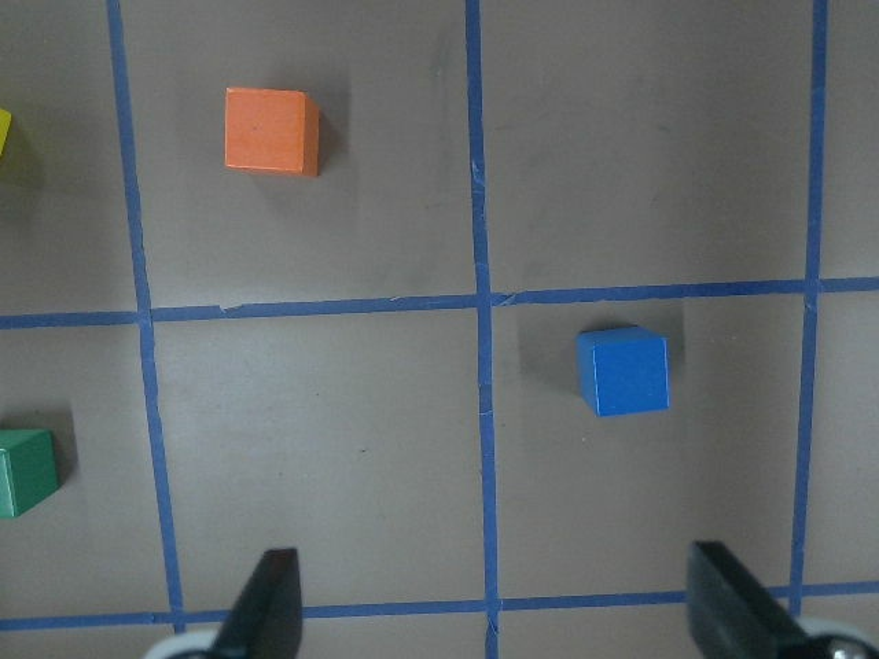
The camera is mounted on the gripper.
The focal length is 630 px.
Operator: In a straight line, how far is the green block at x=29, y=477 from the fingertips in meters? Answer in JSON.
Robot: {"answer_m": 0.423}
Operator: In a straight line, how far is the blue block at x=624, y=363 from the fingertips in meters? Answer in JSON.
Robot: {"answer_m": 0.279}
